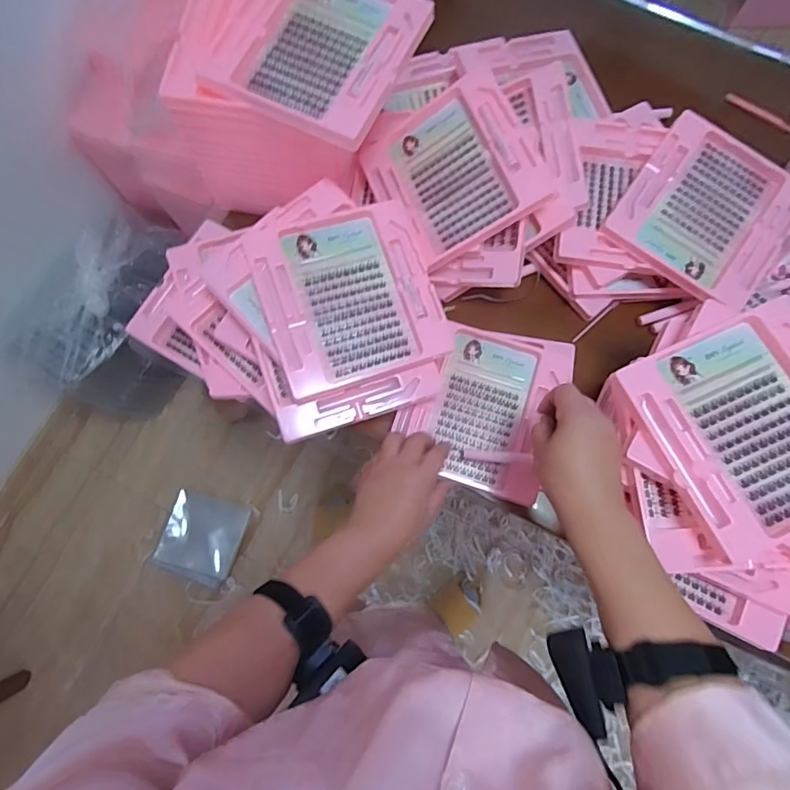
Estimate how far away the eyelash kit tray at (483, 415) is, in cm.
60.9
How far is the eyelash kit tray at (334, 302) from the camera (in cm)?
54.4
